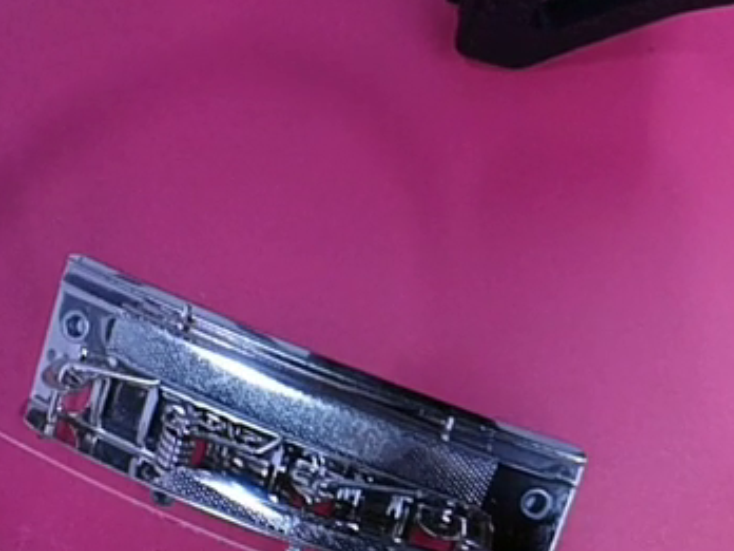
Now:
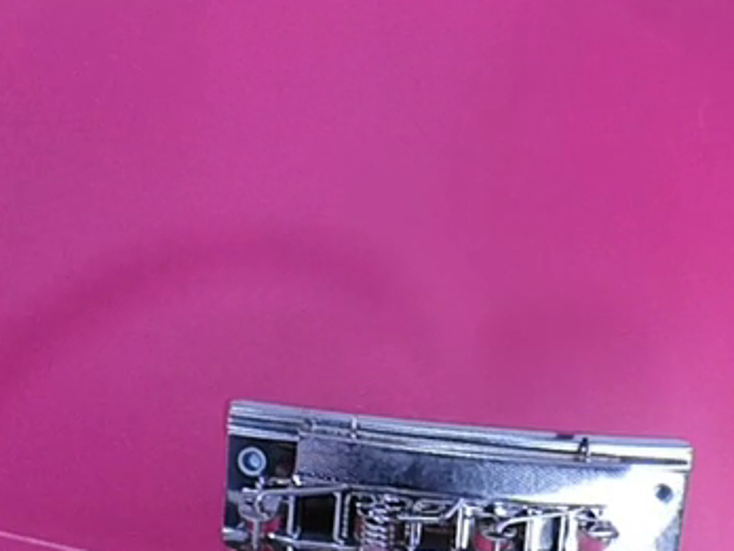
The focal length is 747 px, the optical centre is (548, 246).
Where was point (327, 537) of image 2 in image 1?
moved
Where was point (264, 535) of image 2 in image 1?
moved
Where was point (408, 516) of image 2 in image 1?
moved
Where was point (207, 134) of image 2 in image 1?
out of view
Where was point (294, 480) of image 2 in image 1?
moved
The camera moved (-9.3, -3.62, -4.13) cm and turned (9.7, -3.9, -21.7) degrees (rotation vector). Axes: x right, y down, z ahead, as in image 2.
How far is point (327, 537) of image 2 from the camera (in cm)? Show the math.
Same point in image 1: it moved, so can't triangulate
Depth ~ 13.4 cm
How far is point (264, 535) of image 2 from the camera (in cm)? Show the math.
Same point in image 1: it moved, so can't triangulate
Depth ~ 13.0 cm
